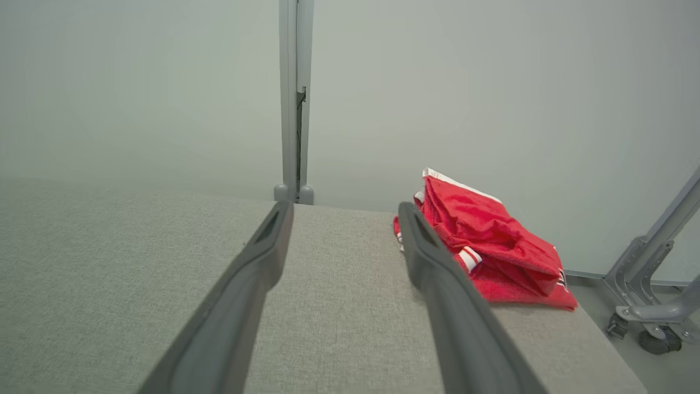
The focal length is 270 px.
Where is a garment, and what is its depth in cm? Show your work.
Position in the image: (486, 245)
Edge pixels: (423, 192), (564, 310)
Apparent size = sqrt((564 - 423)^2 + (310 - 192)^2) = 184 px
Physical size: about 22.2 cm
Depth = focal length * physical size / apparent size = 270 * 22.2 / 184 = 32.6 cm
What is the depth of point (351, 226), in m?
0.412
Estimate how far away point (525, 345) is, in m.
0.264
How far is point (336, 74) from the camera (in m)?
0.604
